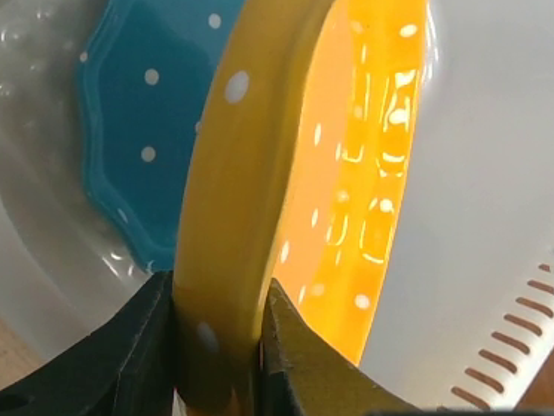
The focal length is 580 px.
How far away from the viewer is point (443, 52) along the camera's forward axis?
406 millimetres

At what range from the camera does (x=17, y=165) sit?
0.248 m

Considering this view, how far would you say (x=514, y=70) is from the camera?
375mm

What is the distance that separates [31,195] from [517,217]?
25.5 centimetres

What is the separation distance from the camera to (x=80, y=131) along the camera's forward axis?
26.3 centimetres

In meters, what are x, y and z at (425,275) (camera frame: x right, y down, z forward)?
(0.081, 0.037, 0.323)

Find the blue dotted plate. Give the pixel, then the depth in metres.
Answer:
(159, 85), 0.272 metres

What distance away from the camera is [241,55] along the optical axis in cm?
11.4

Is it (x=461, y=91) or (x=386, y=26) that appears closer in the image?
(x=386, y=26)

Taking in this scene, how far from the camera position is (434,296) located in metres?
0.311

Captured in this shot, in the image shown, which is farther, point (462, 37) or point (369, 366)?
point (462, 37)

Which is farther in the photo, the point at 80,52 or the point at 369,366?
the point at 369,366

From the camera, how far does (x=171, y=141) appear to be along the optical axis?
283 mm

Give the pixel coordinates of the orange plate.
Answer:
(345,130)

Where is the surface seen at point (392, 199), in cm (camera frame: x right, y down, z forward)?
(4.8, -0.4, 24.4)

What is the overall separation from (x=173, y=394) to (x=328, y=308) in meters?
0.109

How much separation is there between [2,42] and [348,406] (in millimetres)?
223

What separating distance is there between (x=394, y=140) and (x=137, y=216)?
12.4 centimetres

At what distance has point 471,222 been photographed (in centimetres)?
33.7
